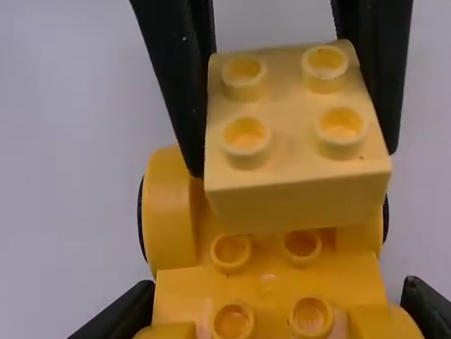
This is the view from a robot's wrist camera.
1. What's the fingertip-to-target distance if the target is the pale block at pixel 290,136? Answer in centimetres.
4.6 cm
